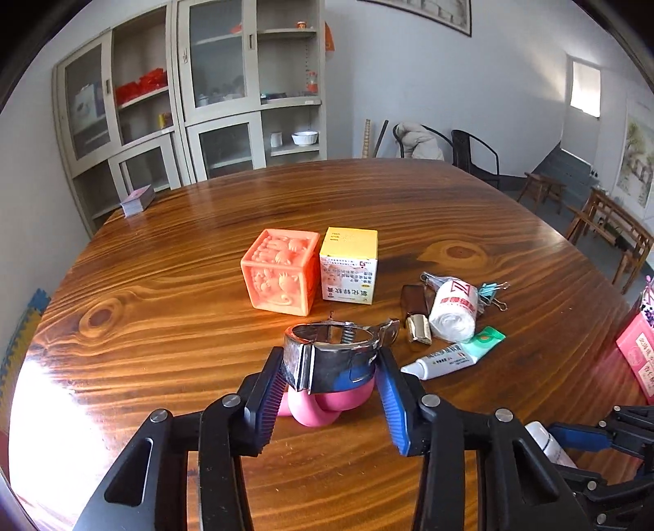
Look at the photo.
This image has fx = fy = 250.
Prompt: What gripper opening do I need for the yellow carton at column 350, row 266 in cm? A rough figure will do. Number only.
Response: 4

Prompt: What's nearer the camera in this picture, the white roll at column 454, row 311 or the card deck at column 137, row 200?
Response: white roll

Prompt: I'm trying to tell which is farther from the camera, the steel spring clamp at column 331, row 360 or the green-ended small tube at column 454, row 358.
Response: green-ended small tube

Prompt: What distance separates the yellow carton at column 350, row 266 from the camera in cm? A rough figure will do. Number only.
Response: 19

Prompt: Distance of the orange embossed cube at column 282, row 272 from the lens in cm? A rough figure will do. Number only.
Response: 19

